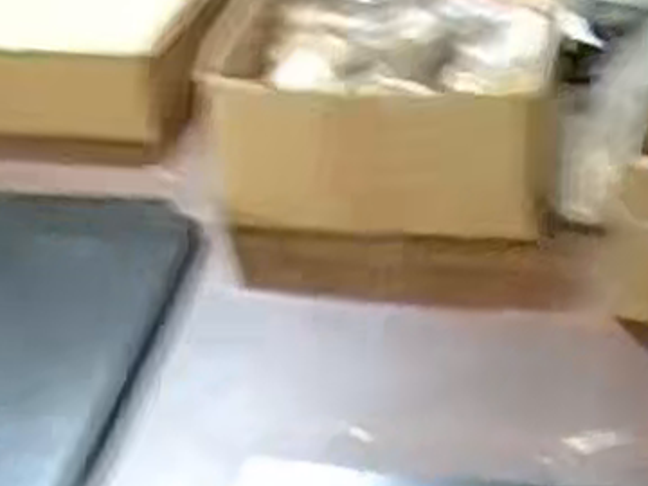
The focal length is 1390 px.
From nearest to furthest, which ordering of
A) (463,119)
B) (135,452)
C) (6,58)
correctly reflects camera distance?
(135,452) → (463,119) → (6,58)

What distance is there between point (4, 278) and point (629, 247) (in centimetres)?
42.4

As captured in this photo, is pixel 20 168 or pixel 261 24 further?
pixel 20 168

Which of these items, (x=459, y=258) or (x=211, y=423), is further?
(x=459, y=258)

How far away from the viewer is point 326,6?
1152mm

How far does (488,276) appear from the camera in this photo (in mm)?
985

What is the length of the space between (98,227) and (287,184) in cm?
13.8

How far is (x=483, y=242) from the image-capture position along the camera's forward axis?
0.984 meters

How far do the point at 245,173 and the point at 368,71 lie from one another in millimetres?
164

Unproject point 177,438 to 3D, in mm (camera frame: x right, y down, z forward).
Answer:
(-86, 115, 820)

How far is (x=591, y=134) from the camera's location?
0.997m

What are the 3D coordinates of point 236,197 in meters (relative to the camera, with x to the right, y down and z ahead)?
(-0.062, -0.033, 0.989)

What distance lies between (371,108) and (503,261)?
14.2 cm

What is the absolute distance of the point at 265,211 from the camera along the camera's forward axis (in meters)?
0.991

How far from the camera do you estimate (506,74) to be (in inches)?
41.57

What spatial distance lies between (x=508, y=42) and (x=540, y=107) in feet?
0.309

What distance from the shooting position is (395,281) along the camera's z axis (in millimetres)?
1003

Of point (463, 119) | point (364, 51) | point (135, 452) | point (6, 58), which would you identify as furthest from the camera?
point (6, 58)

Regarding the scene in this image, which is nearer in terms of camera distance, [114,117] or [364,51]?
[364,51]

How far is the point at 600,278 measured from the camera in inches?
37.24

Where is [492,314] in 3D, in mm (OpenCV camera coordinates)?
(118, 50, 977)

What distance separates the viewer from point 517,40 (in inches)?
41.44

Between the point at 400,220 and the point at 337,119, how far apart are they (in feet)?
0.279
